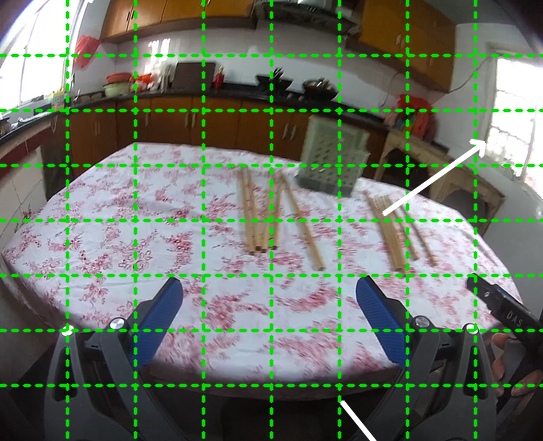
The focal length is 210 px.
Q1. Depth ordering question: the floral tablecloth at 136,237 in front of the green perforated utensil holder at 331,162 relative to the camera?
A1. Yes.

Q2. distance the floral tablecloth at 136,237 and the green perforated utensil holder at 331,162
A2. Approx. 0.358 m.

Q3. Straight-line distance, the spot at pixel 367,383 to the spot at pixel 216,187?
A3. Approx. 0.367 m.

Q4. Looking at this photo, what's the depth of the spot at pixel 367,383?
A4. Approx. 0.149 m.

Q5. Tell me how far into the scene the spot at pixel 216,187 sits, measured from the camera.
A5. Approx. 0.359 m.

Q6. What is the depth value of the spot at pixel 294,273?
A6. Approx. 0.231 m.

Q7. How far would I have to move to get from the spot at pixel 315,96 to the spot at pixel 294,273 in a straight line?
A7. Approx. 1.699 m.

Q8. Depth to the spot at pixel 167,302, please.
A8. Approx. 0.090 m.

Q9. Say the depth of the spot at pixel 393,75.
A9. Approx. 1.515 m.

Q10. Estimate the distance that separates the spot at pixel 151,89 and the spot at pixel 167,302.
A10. Approx. 2.318 m.

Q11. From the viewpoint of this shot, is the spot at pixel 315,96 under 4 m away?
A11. Yes.

